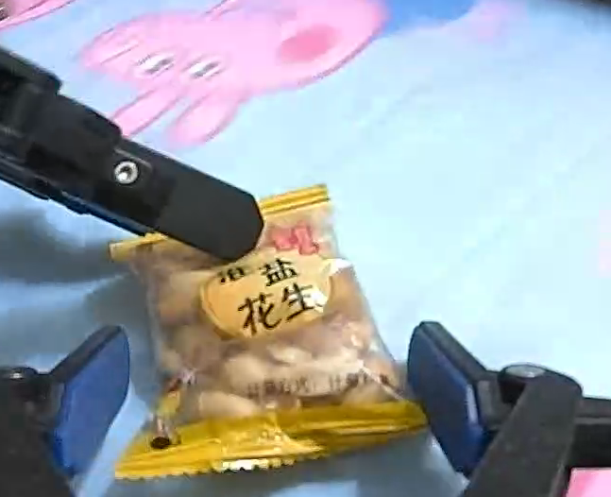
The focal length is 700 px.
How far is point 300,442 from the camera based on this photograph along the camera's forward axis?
0.124 meters

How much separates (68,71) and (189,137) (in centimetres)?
11.4

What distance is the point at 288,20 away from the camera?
13.21 inches

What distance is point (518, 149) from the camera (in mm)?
222

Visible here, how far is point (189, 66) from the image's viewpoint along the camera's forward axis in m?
0.313

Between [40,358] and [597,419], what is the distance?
0.484 ft

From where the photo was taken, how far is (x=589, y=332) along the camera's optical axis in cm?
15.9

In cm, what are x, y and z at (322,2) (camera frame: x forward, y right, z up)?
(35.0, 1.0, 12.7)

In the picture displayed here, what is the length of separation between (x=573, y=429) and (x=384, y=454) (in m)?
0.059

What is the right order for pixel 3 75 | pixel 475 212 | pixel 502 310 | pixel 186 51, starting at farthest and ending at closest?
pixel 186 51, pixel 475 212, pixel 502 310, pixel 3 75

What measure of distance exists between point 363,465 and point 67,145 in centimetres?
8.5

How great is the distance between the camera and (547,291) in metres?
0.172

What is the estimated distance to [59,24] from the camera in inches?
15.57

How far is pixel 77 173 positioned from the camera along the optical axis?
13.1cm

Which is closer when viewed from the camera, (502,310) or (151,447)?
(151,447)

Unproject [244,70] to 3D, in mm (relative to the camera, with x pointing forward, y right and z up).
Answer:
(298, -26, 77)

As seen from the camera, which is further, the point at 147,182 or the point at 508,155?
the point at 508,155

